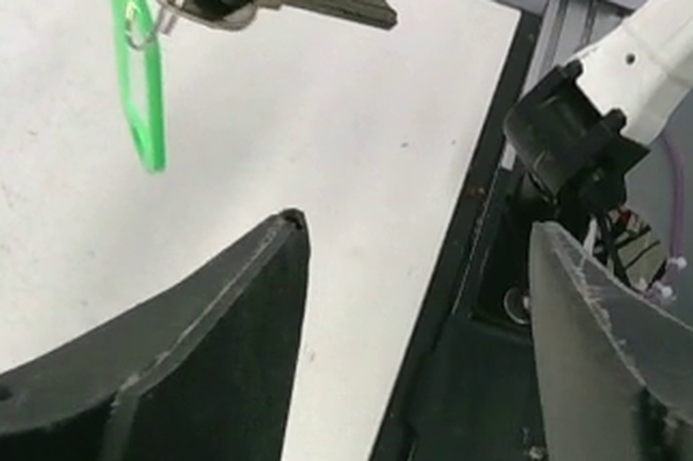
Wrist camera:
[request] To slide the green plastic tag at (134, 20) to the horizontal centre of the photo, which way should it move, right or left?
[reply] Right.
[request] To drag the green plastic tag at (134, 20) away from the centre of the photo, which way should it be pulled, right or left?
[reply] Left.
